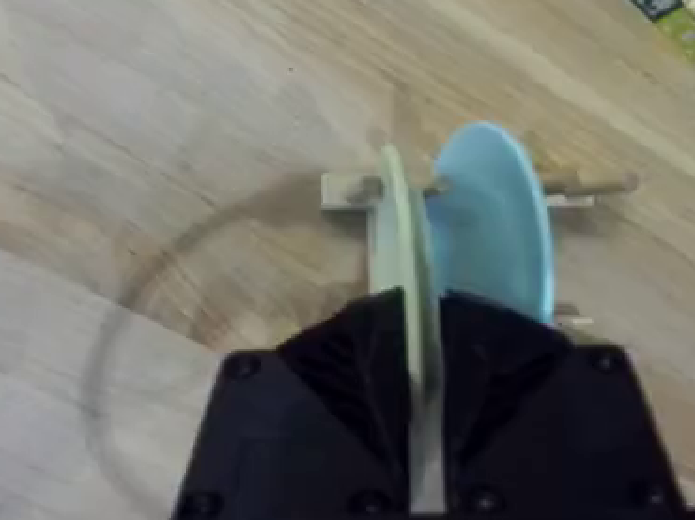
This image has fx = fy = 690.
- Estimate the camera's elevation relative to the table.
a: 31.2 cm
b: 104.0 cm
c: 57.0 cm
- a
